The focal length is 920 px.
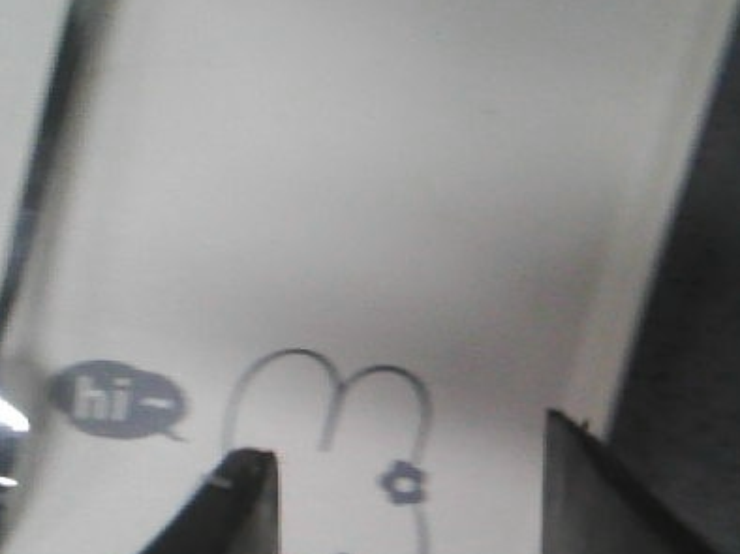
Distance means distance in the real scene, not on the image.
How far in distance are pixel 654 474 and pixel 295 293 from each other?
98 millimetres

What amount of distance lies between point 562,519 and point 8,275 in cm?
15.5

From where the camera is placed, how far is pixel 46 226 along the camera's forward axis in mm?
217

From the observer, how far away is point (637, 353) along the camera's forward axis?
0.223 meters

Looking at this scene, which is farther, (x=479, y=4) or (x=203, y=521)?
(x=479, y=4)

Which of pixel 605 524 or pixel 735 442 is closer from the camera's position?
pixel 605 524

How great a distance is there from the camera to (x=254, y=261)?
0.219m

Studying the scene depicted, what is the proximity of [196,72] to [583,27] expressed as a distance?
0.298 feet

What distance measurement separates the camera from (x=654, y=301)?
22.2cm

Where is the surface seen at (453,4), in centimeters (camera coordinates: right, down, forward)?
(1.9, -6.3, 21.4)

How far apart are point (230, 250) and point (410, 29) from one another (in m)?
0.067

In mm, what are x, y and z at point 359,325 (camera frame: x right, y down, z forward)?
(-2, 12, 220)

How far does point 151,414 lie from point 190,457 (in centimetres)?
1.4

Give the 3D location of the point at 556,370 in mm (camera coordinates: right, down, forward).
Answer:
(45, 23, 221)

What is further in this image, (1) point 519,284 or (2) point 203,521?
(1) point 519,284

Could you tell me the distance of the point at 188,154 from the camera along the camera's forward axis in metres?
0.216

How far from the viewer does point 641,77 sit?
0.216m

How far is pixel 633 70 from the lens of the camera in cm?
21.6

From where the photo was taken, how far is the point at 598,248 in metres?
0.219

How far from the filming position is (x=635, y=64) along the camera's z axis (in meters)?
0.216

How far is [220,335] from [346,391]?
0.033m
